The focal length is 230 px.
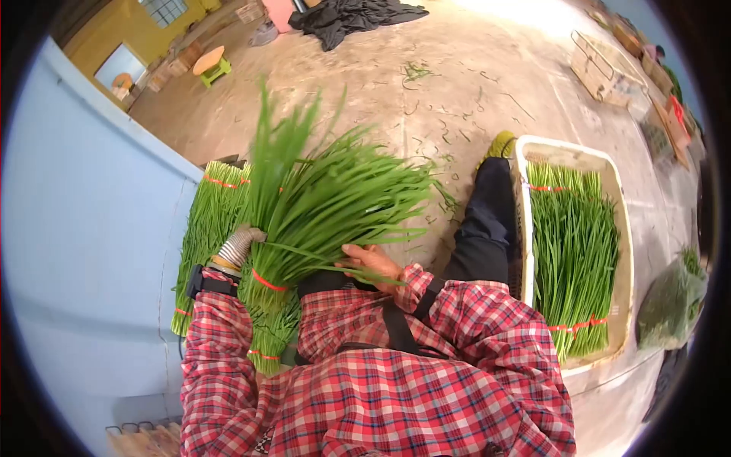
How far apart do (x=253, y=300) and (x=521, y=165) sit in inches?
29.55

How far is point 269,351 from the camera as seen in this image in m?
0.771

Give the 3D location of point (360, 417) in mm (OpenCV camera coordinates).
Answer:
(1, 182, 151)

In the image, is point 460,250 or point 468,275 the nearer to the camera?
point 468,275

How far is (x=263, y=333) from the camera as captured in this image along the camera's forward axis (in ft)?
2.578

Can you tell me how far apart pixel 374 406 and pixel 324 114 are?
1294 millimetres

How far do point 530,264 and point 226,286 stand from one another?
0.630 meters

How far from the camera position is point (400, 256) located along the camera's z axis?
0.856m

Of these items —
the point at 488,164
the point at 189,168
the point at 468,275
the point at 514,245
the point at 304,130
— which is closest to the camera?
the point at 304,130

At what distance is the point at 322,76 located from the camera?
1332 mm

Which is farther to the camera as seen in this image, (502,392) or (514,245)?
(514,245)

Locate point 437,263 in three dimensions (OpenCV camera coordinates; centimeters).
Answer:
(28.6, 17.7, 81.6)

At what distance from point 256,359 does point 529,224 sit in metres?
1.033

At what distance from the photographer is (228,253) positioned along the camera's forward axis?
0.369 meters

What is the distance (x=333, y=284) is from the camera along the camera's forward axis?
1.490 ft

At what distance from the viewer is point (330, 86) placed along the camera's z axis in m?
1.282

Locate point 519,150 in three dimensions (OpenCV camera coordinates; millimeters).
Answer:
(445, -179, 521)

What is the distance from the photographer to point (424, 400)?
162 mm

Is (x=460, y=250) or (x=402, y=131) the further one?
(x=402, y=131)

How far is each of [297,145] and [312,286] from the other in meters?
0.290

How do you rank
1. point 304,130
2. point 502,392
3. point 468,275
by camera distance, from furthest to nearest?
point 468,275 > point 304,130 > point 502,392

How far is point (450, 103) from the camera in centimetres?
104.6

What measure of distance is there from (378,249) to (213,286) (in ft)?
0.998
